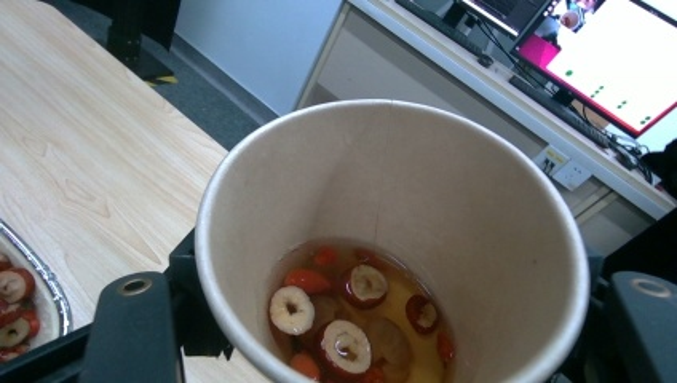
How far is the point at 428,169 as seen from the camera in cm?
10.2

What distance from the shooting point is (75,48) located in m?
0.498

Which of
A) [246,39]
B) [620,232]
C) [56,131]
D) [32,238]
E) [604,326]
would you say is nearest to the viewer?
[604,326]

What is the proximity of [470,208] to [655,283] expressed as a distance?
4.2cm

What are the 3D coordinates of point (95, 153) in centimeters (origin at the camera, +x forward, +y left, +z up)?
(38.6, 27.2, 4.2)

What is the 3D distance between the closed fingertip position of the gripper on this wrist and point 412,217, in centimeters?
1.7

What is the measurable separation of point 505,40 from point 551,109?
18.01 inches

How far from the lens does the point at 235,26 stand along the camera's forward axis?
158.3 cm

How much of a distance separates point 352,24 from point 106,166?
3.933 ft

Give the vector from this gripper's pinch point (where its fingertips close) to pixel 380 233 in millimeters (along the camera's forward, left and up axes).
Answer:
(13, -7, -9)

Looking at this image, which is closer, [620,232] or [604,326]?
[604,326]

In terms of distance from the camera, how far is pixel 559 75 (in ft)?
4.543

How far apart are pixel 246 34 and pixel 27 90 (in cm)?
131.0

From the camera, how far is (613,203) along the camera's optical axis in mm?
1157

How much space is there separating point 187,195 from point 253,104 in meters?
1.380

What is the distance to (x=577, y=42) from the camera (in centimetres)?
132.3

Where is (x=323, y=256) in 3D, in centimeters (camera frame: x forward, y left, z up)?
(11.8, 0.5, -2.2)

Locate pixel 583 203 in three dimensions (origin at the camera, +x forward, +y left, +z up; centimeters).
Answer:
(119.5, -85.4, -4.2)

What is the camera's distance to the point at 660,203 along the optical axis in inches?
42.49

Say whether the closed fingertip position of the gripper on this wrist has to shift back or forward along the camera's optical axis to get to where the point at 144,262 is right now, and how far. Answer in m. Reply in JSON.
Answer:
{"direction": "forward", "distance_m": 0.213}

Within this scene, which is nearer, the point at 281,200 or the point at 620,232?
the point at 281,200

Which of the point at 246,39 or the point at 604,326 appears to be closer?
the point at 604,326

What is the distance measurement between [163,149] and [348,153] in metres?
0.405

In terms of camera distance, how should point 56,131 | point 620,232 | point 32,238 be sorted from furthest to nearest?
point 620,232
point 56,131
point 32,238

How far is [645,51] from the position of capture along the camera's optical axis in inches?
49.06

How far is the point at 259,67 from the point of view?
5.290 ft

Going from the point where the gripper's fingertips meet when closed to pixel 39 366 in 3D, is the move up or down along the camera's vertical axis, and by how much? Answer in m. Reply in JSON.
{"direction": "down", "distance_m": 0.023}
